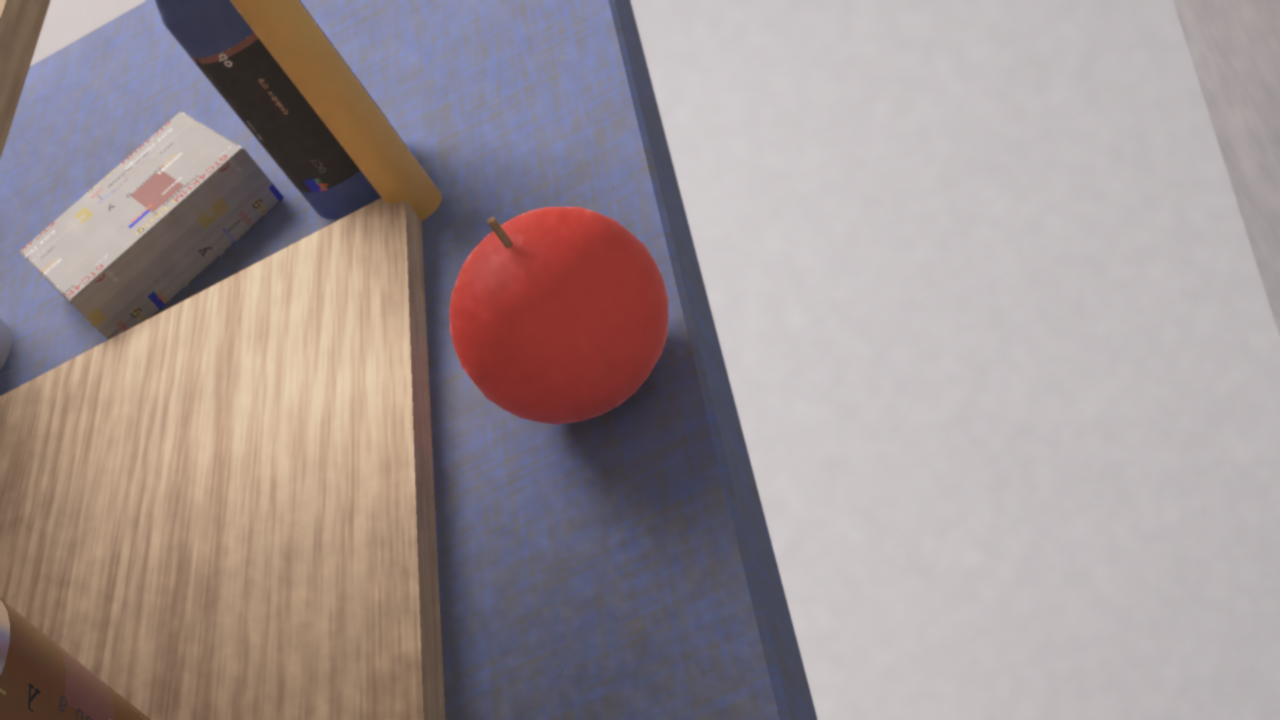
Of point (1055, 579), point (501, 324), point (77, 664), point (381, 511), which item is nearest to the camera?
point (77, 664)

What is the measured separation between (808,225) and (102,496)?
1.50 m

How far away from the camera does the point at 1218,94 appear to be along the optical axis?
3.291 ft

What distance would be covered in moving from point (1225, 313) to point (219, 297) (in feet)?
4.03

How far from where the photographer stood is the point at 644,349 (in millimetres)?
459

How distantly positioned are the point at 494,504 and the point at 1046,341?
1.29 m

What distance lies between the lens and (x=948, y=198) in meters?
1.91

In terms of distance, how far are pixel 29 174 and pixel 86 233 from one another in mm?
174

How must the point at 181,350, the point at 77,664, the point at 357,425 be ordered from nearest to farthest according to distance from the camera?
the point at 77,664 → the point at 357,425 → the point at 181,350

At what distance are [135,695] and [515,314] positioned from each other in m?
0.16

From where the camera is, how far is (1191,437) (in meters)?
1.52

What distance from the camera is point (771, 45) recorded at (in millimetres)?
2312

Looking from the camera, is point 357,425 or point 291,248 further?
point 291,248

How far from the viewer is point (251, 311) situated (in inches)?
23.60

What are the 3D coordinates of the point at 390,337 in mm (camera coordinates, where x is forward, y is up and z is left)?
(545, 8, 84)

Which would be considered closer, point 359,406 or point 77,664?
point 77,664

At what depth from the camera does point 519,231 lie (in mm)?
461

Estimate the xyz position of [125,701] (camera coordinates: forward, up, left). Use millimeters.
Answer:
(406, -85, 128)

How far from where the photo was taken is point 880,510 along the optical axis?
1.64 meters

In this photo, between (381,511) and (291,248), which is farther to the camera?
(291,248)

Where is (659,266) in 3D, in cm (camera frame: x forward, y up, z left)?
(52.1, 3.0, -0.6)

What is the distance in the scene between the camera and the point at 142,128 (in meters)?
0.79

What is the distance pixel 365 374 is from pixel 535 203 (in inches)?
3.61
